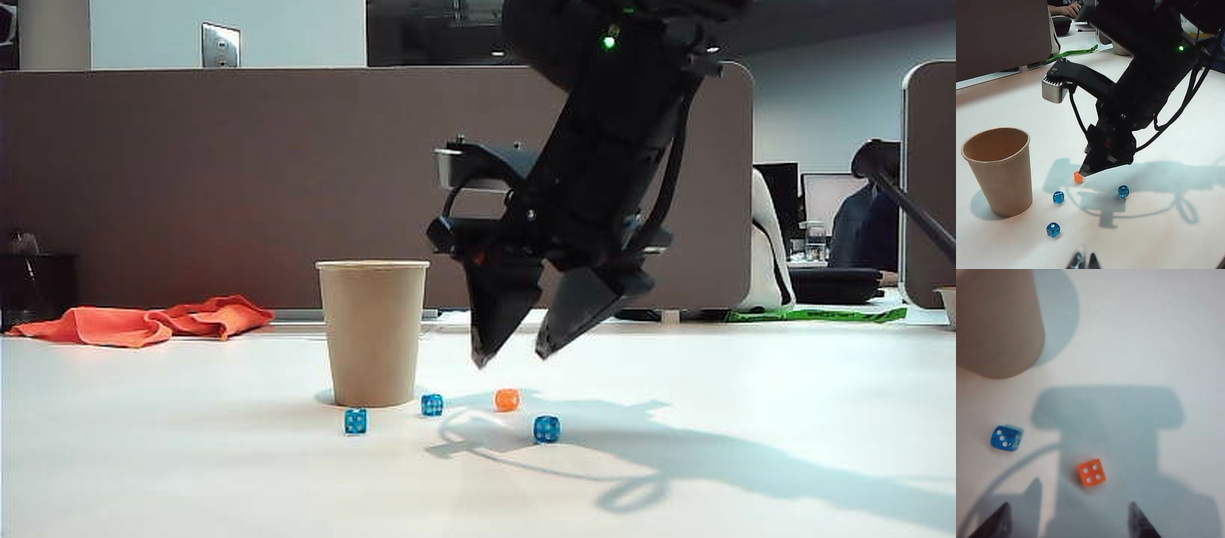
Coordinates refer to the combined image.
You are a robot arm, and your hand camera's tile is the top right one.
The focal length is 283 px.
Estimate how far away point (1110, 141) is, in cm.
30.5
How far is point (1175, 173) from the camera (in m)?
0.43
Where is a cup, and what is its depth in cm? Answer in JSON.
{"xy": [1001, 170], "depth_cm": 30.6}
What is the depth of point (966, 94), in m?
0.69
